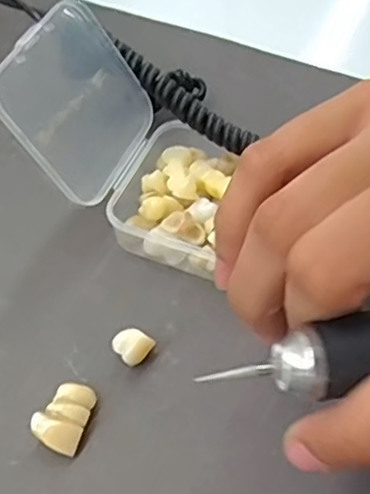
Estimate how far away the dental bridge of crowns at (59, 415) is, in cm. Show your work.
Opposite edges: (81, 383), (54, 452)
Actual size ≈ 2.2 cm
Apparent size = √((81 - 54)² + (452 - 383)²) = 74 px
Focal length ≈ 630 px
Distance from the camera = focal length · actual size / apparent size = 630 · 2.2 / 74 = 18.7 cm
